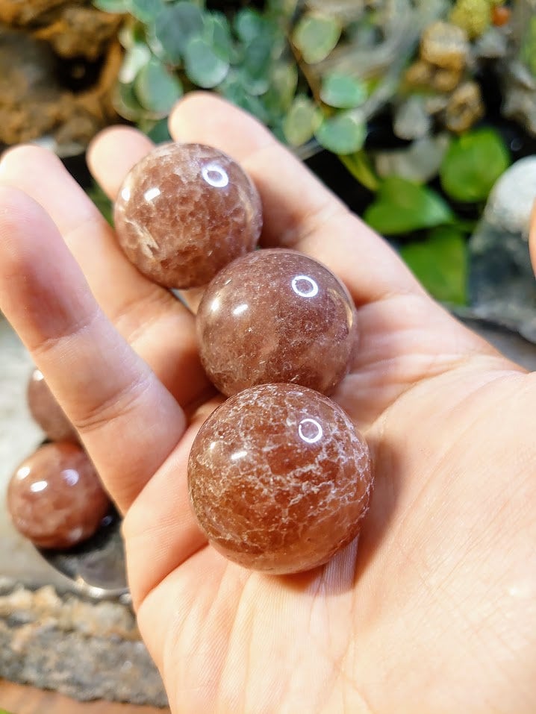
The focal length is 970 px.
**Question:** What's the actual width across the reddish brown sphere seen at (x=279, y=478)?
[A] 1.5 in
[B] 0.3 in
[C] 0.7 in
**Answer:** A

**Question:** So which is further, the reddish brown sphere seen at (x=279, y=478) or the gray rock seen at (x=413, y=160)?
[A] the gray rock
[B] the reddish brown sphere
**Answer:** A

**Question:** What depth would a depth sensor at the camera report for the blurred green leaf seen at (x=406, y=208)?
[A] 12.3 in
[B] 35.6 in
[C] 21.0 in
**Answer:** A

